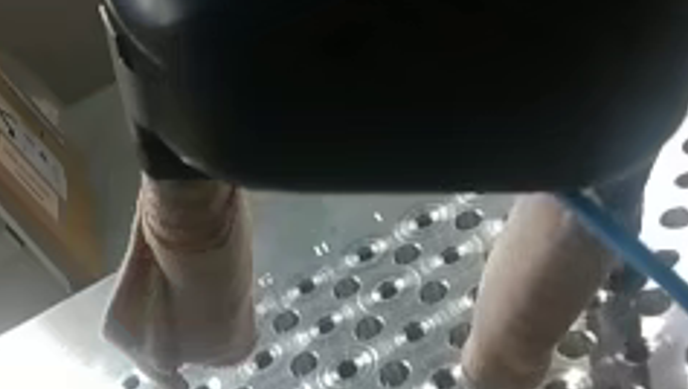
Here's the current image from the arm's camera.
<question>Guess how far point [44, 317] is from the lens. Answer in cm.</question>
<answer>31 cm.</answer>
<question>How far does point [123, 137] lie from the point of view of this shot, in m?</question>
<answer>2.05 m.</answer>
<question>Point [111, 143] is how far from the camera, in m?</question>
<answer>2.05 m.</answer>
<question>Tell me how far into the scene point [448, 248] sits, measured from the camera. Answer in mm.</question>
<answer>249 mm.</answer>
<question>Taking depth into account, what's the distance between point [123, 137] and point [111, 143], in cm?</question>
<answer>3 cm.</answer>
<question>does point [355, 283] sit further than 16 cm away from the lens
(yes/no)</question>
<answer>Yes.</answer>
